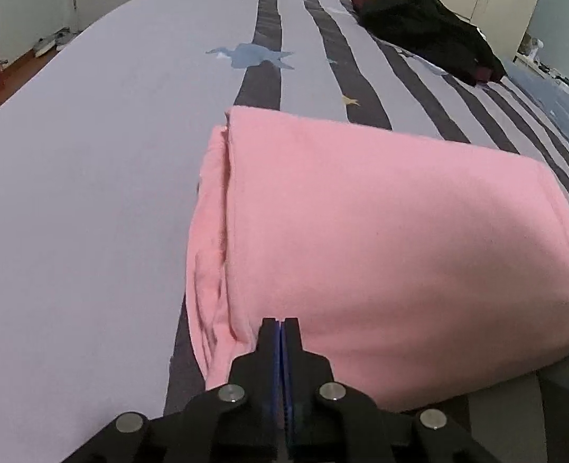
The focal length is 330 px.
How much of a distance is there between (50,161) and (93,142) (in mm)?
38

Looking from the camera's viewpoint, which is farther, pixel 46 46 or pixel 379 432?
pixel 46 46

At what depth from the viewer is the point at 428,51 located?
0.503 m

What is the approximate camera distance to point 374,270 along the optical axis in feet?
0.471

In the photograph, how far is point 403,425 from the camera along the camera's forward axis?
0.067 meters

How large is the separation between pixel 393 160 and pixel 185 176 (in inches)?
5.23

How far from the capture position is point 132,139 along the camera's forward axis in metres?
0.220

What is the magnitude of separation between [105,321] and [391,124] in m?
0.283

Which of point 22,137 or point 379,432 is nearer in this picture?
point 379,432

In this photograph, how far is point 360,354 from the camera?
130 mm

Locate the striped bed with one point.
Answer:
(46,211)

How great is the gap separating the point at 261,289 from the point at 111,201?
11.5 centimetres

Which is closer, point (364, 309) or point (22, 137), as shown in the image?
point (364, 309)

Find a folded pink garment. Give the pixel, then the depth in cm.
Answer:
[389,259], 14.8 cm

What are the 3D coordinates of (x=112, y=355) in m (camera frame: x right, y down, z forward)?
(-0.077, 0.055, 0.123)

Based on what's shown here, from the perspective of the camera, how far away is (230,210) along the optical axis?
0.503 feet

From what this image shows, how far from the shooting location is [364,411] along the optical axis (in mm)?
69

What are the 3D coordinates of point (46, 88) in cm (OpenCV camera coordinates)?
(-26.6, -16.4, 26.7)

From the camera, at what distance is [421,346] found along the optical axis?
13.5 cm
